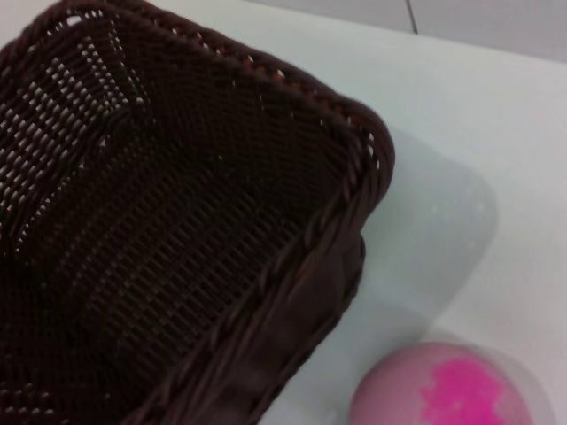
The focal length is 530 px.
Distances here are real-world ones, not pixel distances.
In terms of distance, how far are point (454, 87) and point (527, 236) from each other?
128 mm

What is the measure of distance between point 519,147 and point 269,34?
0.876ft

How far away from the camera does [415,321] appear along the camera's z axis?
34.2cm

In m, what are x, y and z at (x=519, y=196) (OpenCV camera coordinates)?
(0.148, -0.011, 0.347)

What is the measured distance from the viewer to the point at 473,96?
15.44 inches

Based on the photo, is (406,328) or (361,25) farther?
(361,25)

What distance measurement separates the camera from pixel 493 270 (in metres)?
0.339

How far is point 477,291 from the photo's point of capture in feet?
1.103

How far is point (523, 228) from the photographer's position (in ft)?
1.127

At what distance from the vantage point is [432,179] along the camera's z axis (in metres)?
0.378

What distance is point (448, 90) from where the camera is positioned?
40.3cm

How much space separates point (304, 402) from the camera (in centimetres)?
34.6

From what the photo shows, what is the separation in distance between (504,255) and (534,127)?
0.092 meters

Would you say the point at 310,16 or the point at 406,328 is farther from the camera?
the point at 310,16

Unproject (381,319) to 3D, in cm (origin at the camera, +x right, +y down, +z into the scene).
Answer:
(6.0, 6.9, 35.1)

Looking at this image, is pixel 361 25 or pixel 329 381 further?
pixel 361 25

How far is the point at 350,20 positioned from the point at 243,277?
9.50 inches

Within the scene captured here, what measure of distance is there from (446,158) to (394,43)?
0.386 feet

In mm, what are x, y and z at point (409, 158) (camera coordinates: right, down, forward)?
(88, -40, 393)

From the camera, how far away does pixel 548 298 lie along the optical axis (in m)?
0.319
